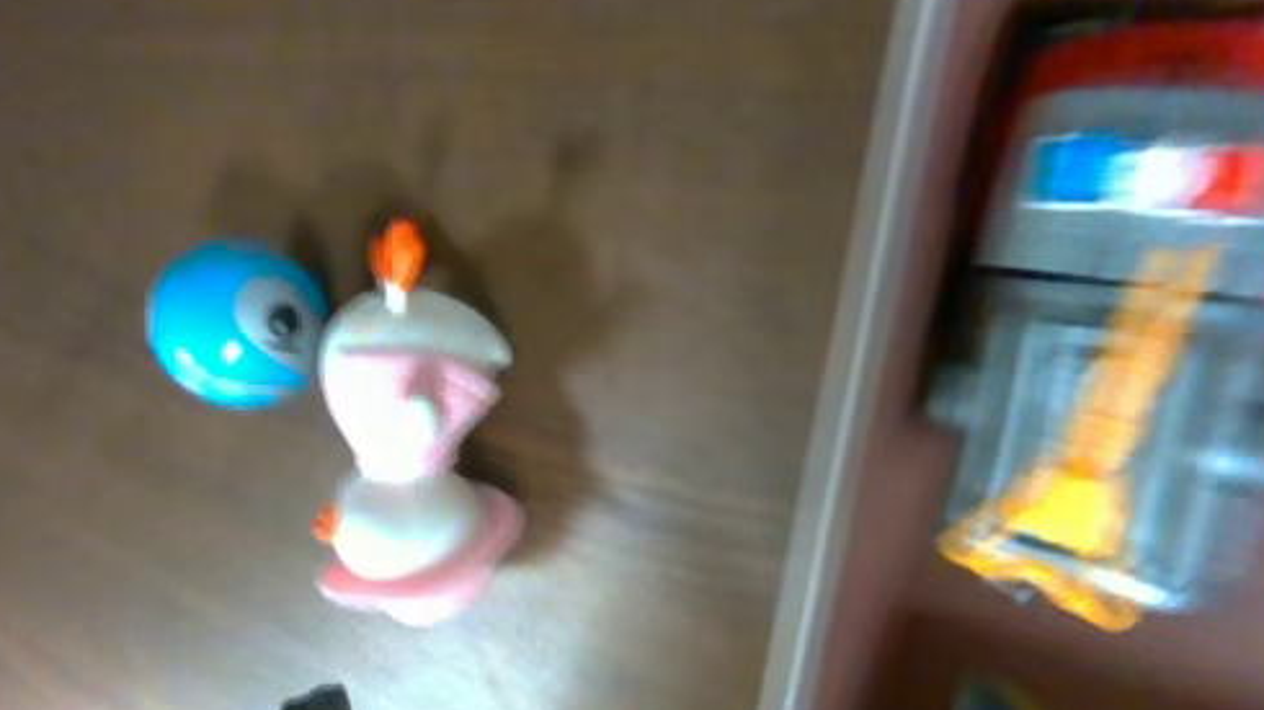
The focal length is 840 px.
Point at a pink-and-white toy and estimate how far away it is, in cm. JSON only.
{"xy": [419, 527], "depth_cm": 26.4}
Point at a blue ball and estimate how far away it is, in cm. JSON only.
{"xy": [236, 300], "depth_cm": 28.4}
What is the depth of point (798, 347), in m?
0.231
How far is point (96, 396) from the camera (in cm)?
43.1
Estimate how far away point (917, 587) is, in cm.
21.9
